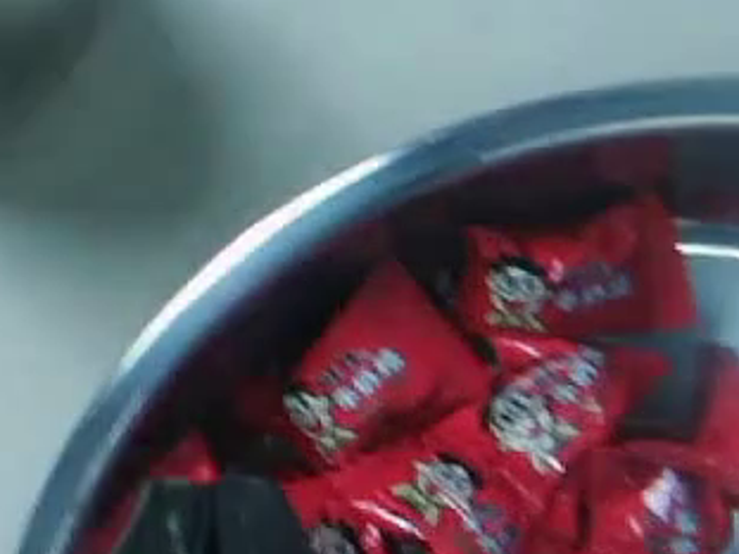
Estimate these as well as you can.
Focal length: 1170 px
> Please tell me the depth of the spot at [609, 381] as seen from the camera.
It's roughly 8.2 in from the lens.
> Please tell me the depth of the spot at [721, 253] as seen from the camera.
It's roughly 8.7 in from the lens.
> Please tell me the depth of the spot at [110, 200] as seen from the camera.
It's roughly 9.3 in from the lens.
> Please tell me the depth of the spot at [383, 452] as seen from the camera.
It's roughly 8.5 in from the lens.
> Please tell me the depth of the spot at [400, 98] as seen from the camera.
It's roughly 9.1 in from the lens.
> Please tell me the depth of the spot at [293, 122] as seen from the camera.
It's roughly 9.2 in from the lens.
